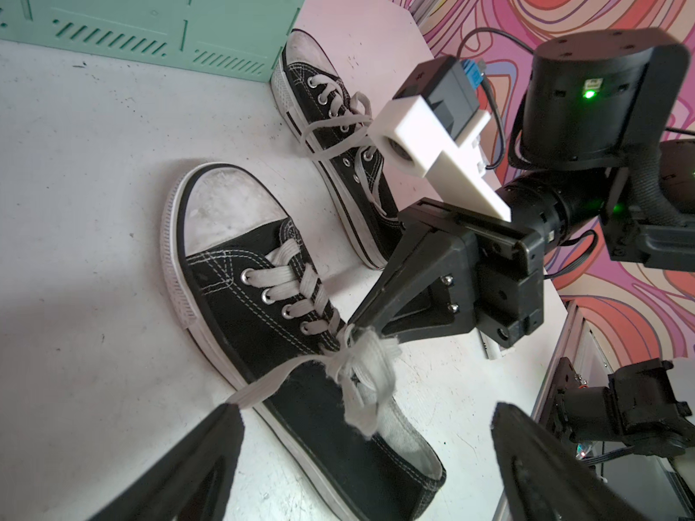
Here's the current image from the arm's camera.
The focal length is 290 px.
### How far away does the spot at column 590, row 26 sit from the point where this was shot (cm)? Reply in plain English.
The spot at column 590, row 26 sits about 48.5 cm away.

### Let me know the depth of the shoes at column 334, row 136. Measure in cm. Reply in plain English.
Around 27.6 cm.

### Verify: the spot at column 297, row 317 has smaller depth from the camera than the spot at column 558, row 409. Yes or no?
Yes

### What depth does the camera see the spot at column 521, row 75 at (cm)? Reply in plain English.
58.1 cm from the camera.

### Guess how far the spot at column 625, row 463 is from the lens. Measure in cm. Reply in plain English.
The depth is 47.3 cm.

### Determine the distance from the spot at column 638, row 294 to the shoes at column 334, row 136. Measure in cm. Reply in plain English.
Best guess: 66.0 cm.

